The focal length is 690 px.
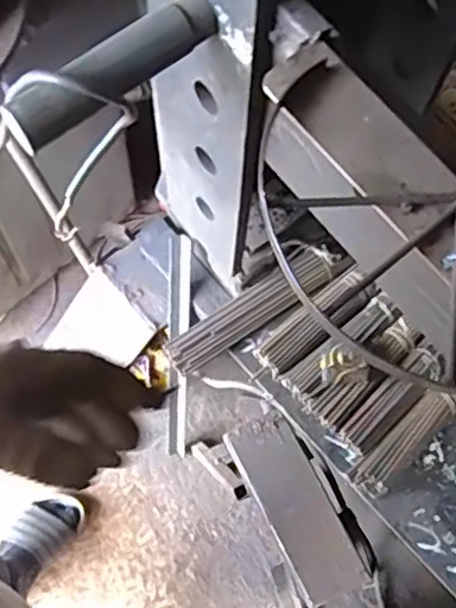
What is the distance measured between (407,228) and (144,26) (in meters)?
0.227

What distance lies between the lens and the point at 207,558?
3.930 feet

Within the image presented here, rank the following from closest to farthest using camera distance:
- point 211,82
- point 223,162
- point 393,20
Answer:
point 211,82, point 223,162, point 393,20

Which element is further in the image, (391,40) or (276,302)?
(276,302)

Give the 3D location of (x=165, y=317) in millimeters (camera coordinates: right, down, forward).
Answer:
(-100, 25, 1110)

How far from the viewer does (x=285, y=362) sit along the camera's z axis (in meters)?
0.917

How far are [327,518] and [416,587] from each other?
1.119 feet

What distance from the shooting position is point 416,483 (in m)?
0.884

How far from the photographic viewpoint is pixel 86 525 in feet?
3.892

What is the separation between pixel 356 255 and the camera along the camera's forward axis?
3.201 ft

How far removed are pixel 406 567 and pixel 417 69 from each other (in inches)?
32.37

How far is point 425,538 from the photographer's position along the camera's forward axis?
0.859m

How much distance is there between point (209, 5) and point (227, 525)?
3.122 ft

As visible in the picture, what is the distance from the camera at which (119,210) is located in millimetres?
1371

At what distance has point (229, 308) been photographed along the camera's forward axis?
95.1cm

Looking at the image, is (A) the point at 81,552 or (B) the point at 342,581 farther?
(A) the point at 81,552

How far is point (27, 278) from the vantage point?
4.226 feet

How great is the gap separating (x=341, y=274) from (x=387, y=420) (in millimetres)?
219

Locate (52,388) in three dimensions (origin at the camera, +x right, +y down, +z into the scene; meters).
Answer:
(-0.095, 0.047, 0.370)

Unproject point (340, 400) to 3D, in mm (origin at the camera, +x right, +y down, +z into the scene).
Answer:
(145, 127, 880)

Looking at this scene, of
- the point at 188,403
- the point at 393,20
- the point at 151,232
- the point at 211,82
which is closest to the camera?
the point at 211,82

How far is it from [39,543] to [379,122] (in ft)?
3.268

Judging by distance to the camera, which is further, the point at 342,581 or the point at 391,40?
the point at 342,581
